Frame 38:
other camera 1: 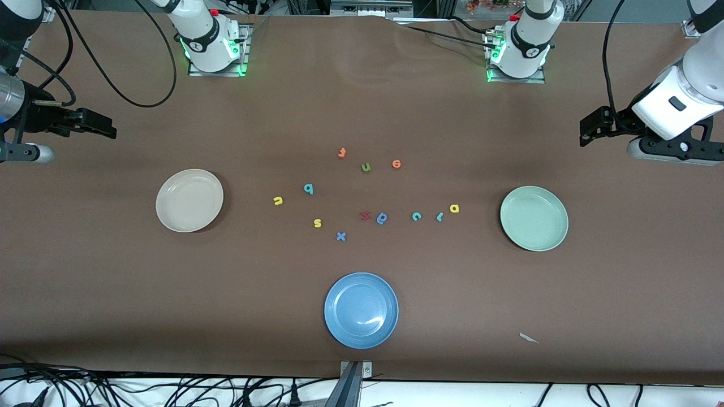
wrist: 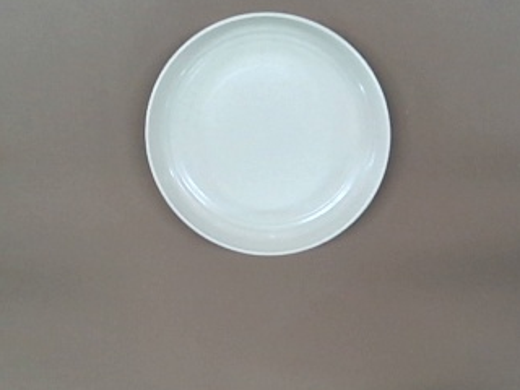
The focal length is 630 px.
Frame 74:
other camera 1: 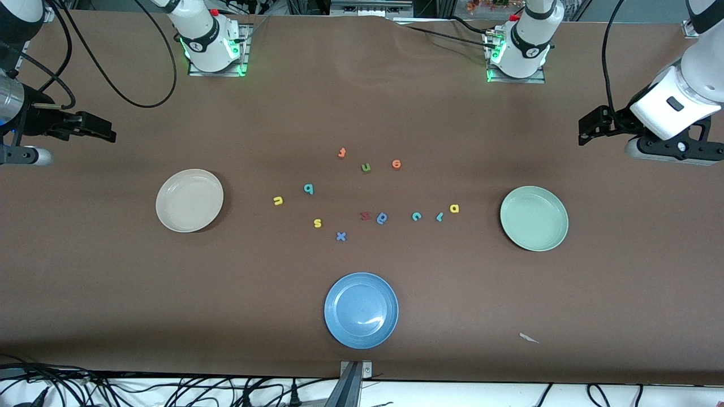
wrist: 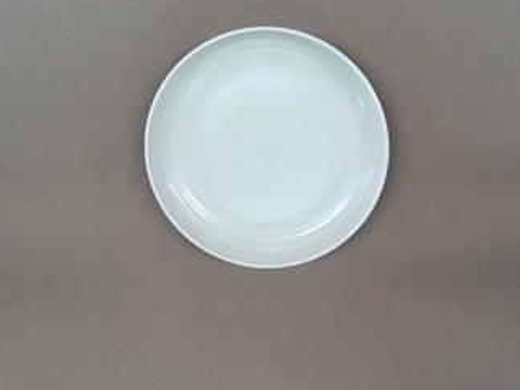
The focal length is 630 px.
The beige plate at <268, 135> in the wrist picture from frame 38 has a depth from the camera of 52.9 cm.
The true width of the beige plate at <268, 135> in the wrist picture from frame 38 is 20.0 cm.
